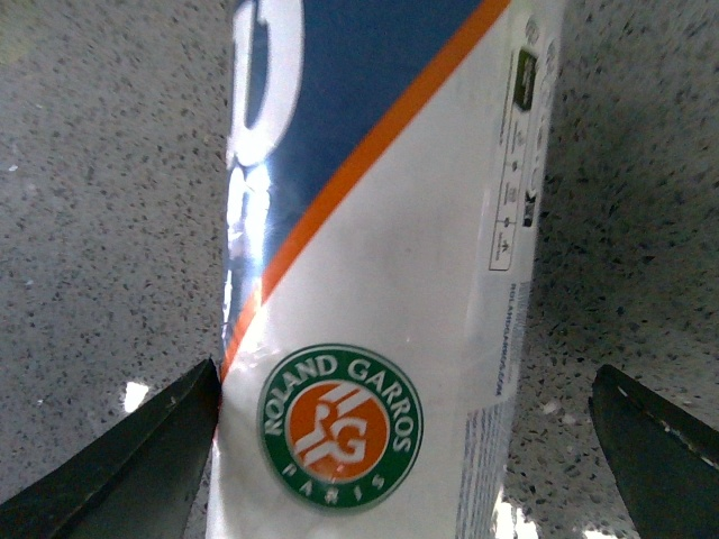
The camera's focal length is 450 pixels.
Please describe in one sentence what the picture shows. A white, navy and orange container bearing a round green Roland Garros Paris logo is seen against a speckled grey surface, with dark gripper fingers on either side.
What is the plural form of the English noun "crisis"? The plural is "crises".
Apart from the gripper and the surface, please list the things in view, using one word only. Container
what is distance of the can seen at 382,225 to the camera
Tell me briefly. I'd say 76 mm.
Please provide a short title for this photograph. Roland Garros Container on Speckled Grey
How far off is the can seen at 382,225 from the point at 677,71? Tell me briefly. ~107 mm
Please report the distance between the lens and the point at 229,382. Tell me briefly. The point at 229,382 sits about 86 mm away.
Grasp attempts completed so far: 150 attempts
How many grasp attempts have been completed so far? 150 attempts
